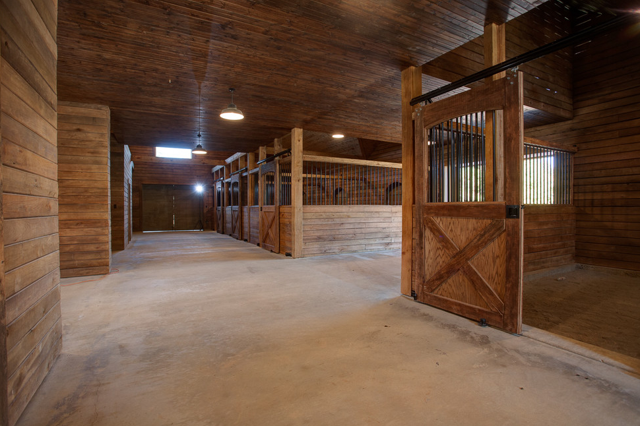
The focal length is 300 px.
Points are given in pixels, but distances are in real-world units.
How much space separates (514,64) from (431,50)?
1224mm

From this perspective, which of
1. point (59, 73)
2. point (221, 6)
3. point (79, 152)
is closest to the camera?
point (221, 6)

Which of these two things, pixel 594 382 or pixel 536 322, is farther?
pixel 536 322

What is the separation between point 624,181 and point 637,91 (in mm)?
1497

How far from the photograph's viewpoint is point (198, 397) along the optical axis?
1.64 meters

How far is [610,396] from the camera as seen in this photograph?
1.64 meters

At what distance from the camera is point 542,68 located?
556cm

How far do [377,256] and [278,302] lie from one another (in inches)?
144

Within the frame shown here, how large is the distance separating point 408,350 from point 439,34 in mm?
3114

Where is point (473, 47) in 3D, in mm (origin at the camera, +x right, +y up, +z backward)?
(2332, 2515, -4593)

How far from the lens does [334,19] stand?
9.73 feet

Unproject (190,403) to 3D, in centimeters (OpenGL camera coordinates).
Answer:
(-68, -100, -158)

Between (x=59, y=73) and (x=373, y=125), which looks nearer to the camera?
(x=59, y=73)

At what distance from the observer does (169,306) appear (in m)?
3.18

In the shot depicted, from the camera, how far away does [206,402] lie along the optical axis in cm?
159

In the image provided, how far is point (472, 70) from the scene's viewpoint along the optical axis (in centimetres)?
465

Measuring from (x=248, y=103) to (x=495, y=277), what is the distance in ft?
14.9

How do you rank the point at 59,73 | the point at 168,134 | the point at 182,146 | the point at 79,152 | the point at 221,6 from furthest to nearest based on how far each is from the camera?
the point at 182,146
the point at 168,134
the point at 79,152
the point at 59,73
the point at 221,6

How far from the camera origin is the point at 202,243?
9.16m

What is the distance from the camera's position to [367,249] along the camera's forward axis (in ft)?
24.2

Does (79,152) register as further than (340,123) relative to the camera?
No

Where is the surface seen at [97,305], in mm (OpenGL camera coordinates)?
(-2383, -991, -3232)

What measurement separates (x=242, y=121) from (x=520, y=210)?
17.6 feet
